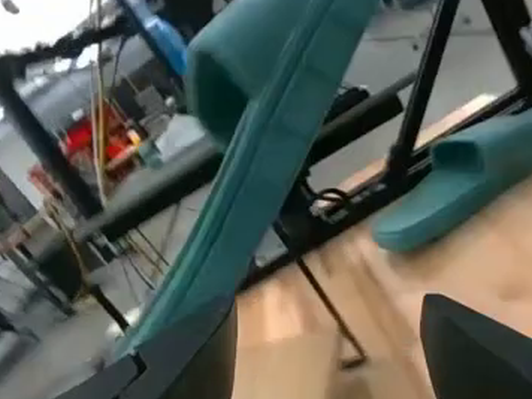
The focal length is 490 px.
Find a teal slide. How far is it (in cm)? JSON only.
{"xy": [489, 156], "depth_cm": 50.5}
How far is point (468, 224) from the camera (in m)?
0.51
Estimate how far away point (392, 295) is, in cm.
48.6
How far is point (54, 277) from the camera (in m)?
4.01
